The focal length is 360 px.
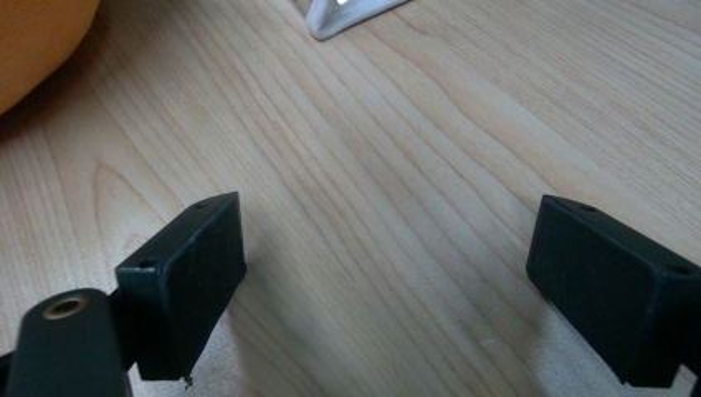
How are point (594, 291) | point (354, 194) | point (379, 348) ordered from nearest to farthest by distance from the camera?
1. point (594, 291)
2. point (379, 348)
3. point (354, 194)

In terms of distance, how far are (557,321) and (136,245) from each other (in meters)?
0.122

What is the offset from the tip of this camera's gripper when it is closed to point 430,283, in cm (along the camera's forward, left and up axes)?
(-1.1, -1.4, -1.8)

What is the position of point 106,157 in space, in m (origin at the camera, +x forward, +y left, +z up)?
(0.122, 0.083, 0.014)

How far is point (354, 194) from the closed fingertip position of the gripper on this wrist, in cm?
1.1

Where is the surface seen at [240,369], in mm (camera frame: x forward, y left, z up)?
(92, 28, -44)

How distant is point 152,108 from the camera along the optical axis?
13.1 centimetres

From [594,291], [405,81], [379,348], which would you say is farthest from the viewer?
[405,81]

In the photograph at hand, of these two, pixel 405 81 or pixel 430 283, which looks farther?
pixel 405 81

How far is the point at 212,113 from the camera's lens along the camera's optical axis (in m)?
0.130

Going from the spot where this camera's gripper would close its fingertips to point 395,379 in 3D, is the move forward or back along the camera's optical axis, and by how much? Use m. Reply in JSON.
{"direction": "back", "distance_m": 0.022}

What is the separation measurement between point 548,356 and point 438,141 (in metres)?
0.071

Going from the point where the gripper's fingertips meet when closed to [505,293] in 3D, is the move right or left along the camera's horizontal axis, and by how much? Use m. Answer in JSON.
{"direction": "right", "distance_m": 0.034}

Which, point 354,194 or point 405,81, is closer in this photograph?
point 354,194

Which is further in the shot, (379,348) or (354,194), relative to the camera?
(354,194)

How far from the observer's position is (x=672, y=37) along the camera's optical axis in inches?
5.69

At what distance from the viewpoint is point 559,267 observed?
0.254 feet

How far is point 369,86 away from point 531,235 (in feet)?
0.249

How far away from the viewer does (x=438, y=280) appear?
0.102 m

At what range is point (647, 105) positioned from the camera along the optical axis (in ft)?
0.423

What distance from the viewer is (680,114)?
0.127 m

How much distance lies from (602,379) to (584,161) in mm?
66

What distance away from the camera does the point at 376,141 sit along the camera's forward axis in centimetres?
12.3

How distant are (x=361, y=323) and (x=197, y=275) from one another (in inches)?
1.85

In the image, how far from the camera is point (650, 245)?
62mm

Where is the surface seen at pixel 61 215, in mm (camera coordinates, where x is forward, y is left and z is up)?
(113, 91, -6)

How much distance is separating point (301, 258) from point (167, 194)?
5.0 centimetres
